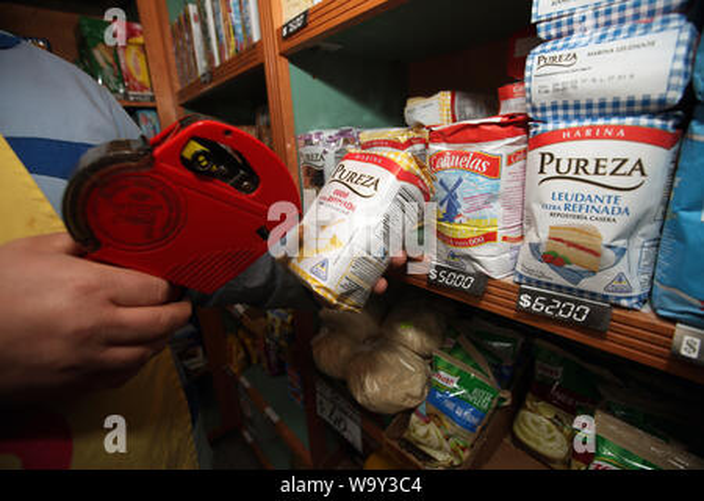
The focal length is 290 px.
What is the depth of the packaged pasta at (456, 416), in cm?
63.1
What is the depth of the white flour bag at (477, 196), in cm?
45.0
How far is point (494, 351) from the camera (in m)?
0.682
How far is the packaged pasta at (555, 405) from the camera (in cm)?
64.3
